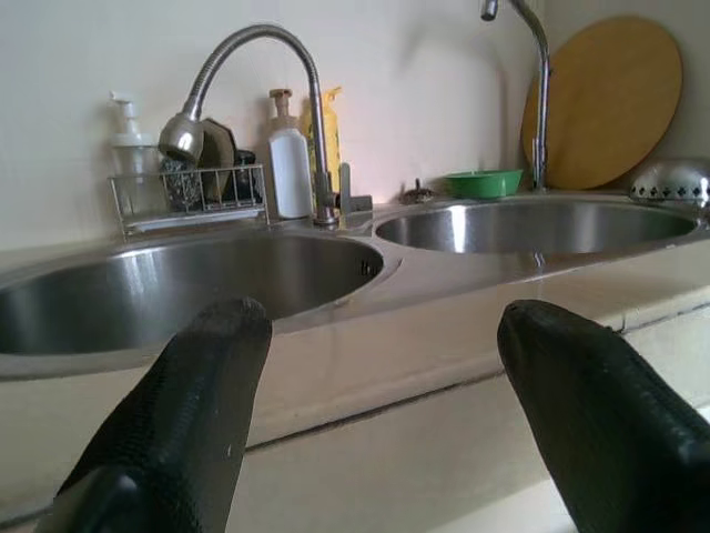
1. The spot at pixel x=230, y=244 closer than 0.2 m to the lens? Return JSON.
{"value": false}
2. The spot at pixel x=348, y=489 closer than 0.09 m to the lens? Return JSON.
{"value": false}
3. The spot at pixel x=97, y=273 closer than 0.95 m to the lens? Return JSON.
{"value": true}
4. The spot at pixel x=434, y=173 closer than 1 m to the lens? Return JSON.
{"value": true}
